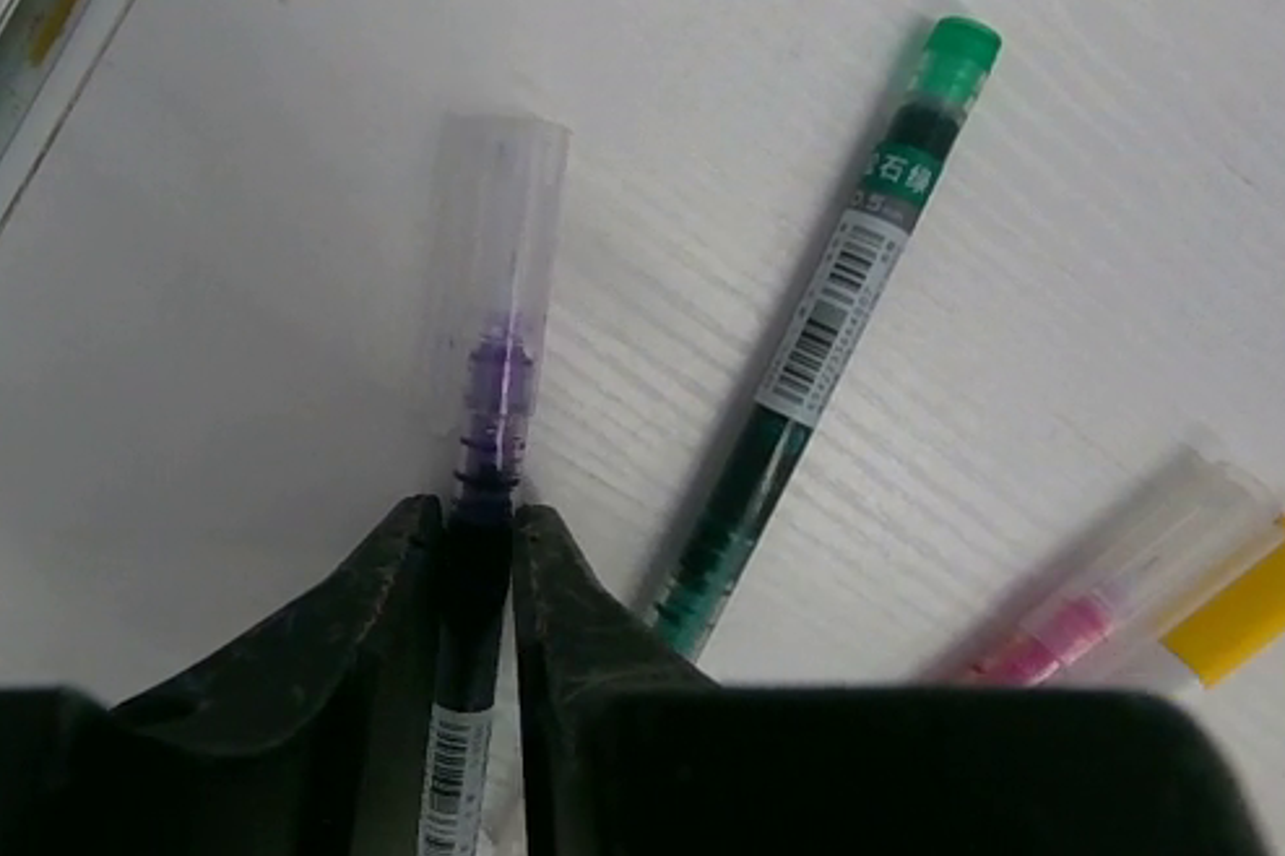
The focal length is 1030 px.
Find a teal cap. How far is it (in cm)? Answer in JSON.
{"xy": [958, 58], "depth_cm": 13.5}
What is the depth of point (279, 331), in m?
0.14
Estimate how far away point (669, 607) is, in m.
0.15
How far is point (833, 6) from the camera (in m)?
0.14
